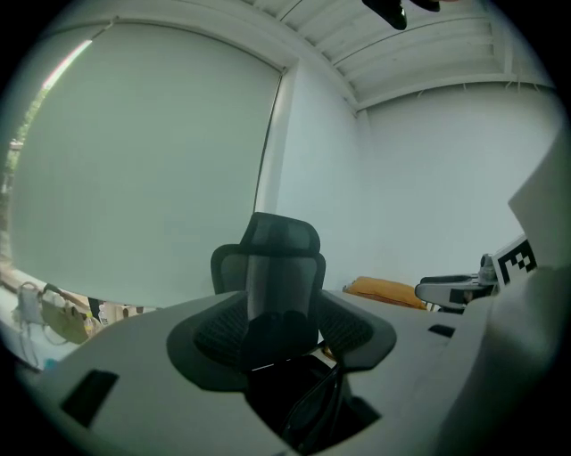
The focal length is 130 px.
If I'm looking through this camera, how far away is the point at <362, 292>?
908 mm.

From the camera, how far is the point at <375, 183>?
1321 mm.

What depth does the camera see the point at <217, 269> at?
486 mm.

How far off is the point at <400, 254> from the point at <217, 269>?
1521 mm.

